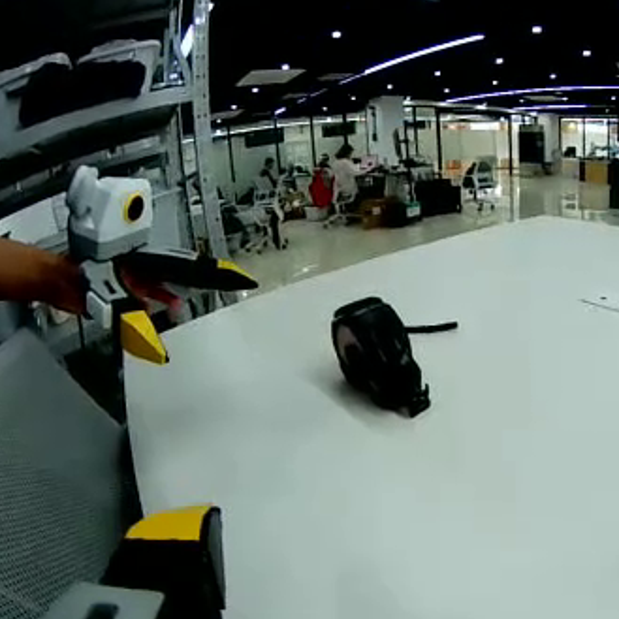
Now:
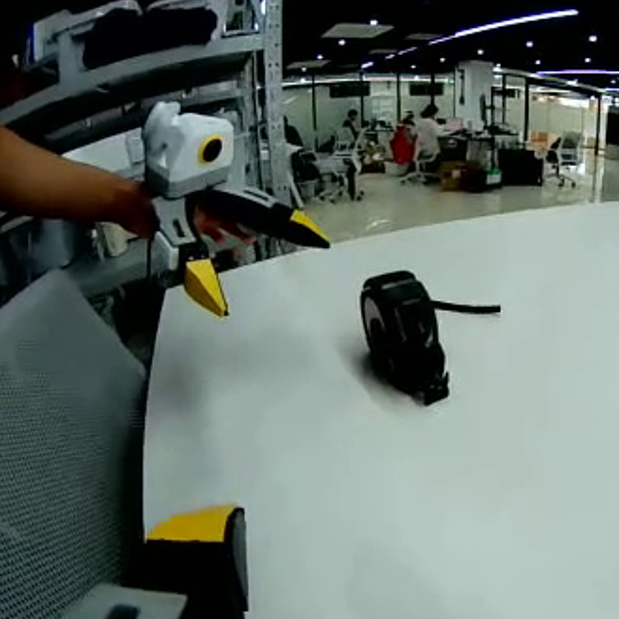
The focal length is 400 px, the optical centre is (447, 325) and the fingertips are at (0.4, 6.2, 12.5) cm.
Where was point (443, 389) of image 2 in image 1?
[425, 400]
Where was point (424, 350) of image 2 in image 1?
[401, 368]
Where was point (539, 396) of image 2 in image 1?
[511, 394]
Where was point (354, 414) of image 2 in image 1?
[338, 437]
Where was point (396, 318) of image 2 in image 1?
[372, 340]
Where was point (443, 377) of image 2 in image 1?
[422, 389]
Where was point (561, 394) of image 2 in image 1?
[531, 389]
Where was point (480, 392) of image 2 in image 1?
[457, 401]
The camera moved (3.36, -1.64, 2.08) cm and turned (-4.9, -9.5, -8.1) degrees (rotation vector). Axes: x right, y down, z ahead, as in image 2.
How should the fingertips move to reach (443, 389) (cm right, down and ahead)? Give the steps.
In image 1: (425, 400)
Lens distortion: small
Without the rotation = (425, 400) rotated by (4.9, 9.5, 8.1) degrees = (483, 366)
Parallax in x = 483 - 443 = 40 px
Pixels from centre = 483 - 447 = 36 px
Depth = (focal length × move right - pixels from centre × move ahead) / parallax = (400 × 3.36 - 36 × 2.08) / 40 = (1344 - 74.88) / 40 = 1269.12 / 40 = 31.7 cm
Right of the camera = (x - centre x) × depth / focal length = (443 - 447) × 31.7 / 400 = -0.3 cm
Down from the camera = (y - centre y) × depth / focal length = (389 - 325) × 31.7 / 400 = 5.1 cm
Offset = (right, down, depth) - fingertips = (-0.3, 5.1, 31.7) - (0.4, 6.2, 12.5) = (-0.7, -1.1, 19.2) cm
Between the fingers? no
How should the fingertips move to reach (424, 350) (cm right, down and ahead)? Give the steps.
In image 1: (401, 368)
Lens distortion: small
Without the rotation = (401, 368) rotated by (4.9, 9.5, 8.1) degrees = (464, 331)
Parallax in x = 464 - 424 = 40 px
Pixels from centre = 464 - 447 = 17 px
Depth = (focal length × move right - pixels from centre × move ahead) / parallax = (400 × 3.36 - 17 × 2.08) / 40 = (1344 - 35.36) / 40 = 1308.64 / 40 = 32.7 cm
Right of the camera = (x - centre x) × depth / focal length = (424 - 447) × 32.7 / 400 = -1.9 cm
Down from the camera = (y - centre y) × depth / focal length = (350 - 325) × 32.7 / 400 = 2.0 cm
Offset = (right, down, depth) - fingertips = (-1.9, 2.0, 32.7) - (0.4, 6.2, 12.5) = (-2.3, -4.2, 20.2) cm
Between the fingers? no
